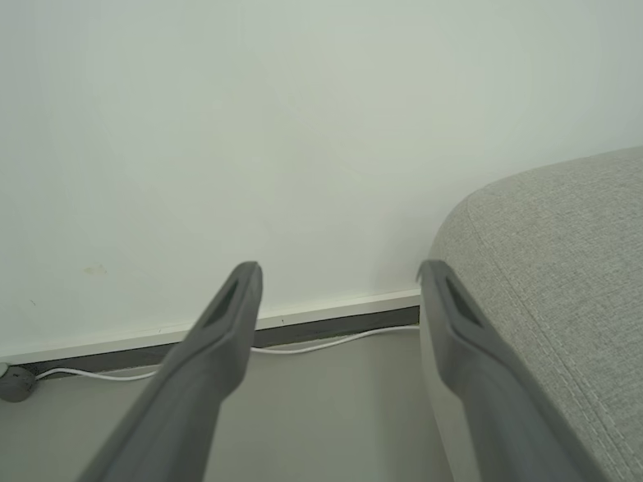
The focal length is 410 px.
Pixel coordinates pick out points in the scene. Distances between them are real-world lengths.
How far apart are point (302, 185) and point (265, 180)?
0.146ft

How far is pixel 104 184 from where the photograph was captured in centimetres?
47.7

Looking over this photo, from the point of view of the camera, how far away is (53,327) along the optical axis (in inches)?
23.46

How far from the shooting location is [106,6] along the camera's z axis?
37.7 centimetres

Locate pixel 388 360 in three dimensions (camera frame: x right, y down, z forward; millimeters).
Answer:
(92, 164, 556)

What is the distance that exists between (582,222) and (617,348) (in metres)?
0.093

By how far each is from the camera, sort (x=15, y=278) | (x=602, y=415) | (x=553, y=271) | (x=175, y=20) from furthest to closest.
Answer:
1. (x=15, y=278)
2. (x=175, y=20)
3. (x=553, y=271)
4. (x=602, y=415)

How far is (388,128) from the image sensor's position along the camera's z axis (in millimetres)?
454

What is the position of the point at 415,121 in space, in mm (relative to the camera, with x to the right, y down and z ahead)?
(106, -133, 451)

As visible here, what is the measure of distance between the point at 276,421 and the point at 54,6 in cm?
50.9

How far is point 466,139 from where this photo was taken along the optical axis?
0.464 meters

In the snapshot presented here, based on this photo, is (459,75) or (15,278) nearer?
(459,75)

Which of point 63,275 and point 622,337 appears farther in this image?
point 63,275

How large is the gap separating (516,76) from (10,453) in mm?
788

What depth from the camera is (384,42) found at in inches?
15.91

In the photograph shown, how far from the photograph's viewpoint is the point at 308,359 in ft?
1.915

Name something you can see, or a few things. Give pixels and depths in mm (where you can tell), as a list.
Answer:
- white wall [294,112]: 441 mm
- thin white cable [327,344]

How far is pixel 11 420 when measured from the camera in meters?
0.582
